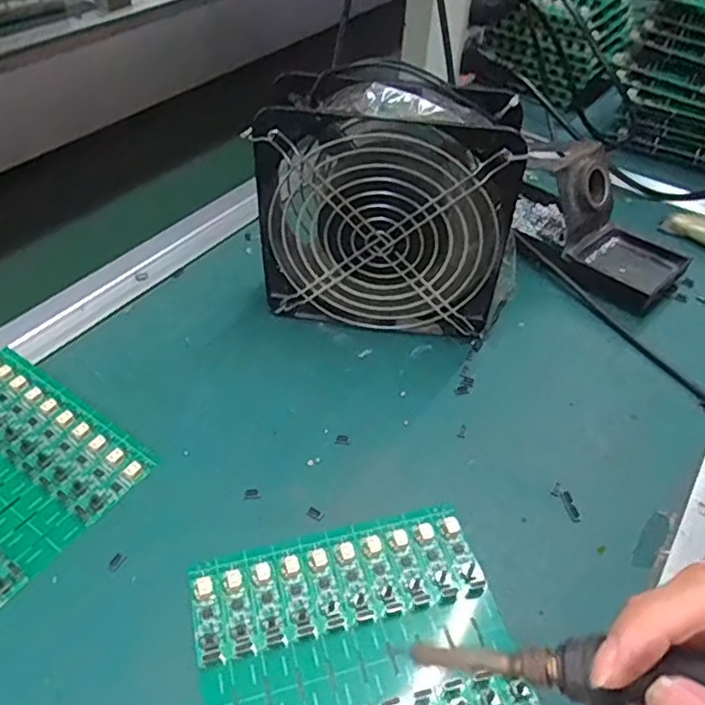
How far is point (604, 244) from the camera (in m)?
0.438
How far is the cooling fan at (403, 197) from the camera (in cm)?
39.4
